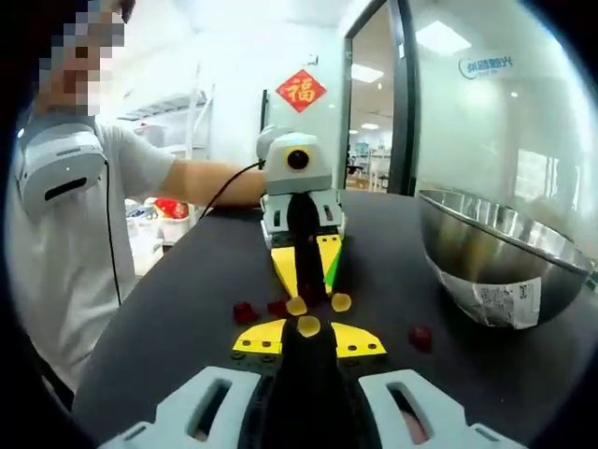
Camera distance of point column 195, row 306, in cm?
12.6
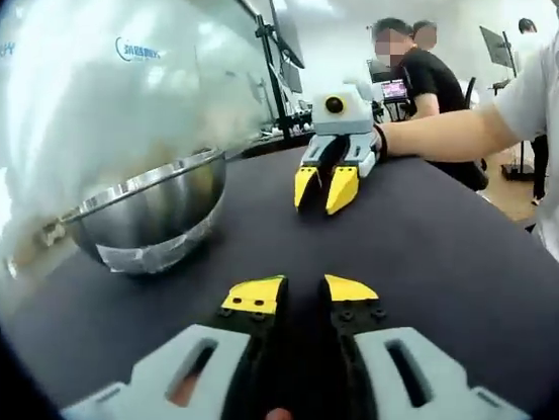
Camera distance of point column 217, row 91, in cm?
113.8
